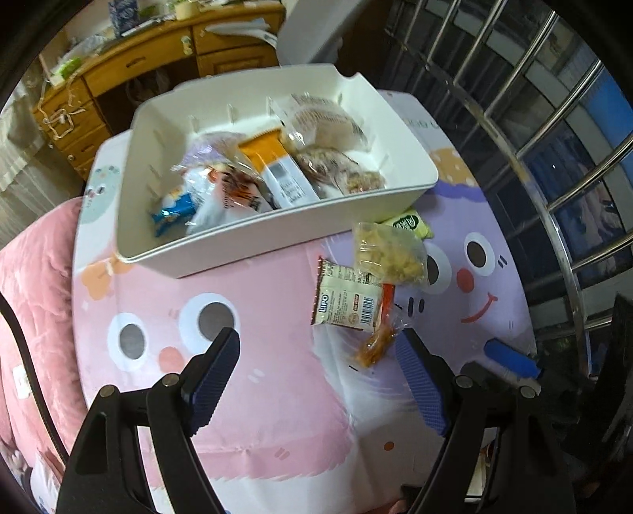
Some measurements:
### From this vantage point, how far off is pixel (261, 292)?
248 mm

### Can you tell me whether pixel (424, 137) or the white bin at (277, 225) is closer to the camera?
the white bin at (277, 225)

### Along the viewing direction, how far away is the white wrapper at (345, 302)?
238 mm

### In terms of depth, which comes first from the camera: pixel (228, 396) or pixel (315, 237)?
pixel (228, 396)

